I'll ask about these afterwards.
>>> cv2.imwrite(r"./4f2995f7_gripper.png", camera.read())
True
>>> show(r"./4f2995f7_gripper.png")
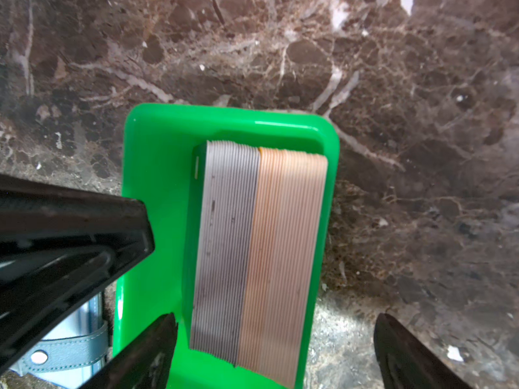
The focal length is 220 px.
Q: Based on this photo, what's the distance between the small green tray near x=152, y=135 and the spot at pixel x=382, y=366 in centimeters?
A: 13.8
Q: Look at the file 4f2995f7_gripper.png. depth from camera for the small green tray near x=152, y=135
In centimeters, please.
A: 11.0
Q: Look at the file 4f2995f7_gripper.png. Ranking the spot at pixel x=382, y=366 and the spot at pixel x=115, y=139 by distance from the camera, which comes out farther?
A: spot at pixel x=115, y=139
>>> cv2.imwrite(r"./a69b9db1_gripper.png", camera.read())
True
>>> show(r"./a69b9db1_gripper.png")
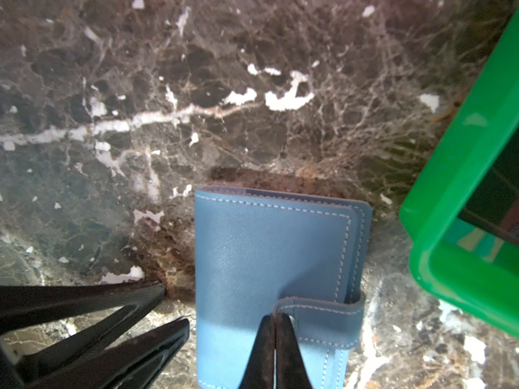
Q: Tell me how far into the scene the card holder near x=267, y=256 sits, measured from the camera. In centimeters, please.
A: 9.6
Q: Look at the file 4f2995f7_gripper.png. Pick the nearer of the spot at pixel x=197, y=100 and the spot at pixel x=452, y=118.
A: spot at pixel x=452, y=118
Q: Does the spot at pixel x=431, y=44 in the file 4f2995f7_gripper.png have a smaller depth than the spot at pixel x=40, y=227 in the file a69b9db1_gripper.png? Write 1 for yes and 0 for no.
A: 1
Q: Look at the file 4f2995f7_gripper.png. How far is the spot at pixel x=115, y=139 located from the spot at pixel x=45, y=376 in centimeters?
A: 19.9
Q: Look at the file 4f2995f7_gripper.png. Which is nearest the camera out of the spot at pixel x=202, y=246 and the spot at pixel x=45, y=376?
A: spot at pixel x=202, y=246
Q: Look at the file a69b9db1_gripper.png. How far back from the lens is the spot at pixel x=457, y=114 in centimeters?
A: 7.9
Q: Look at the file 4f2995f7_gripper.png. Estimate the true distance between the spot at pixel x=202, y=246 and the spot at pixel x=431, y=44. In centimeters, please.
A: 13.3
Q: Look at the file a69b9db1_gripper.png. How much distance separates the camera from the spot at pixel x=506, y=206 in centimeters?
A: 6.5
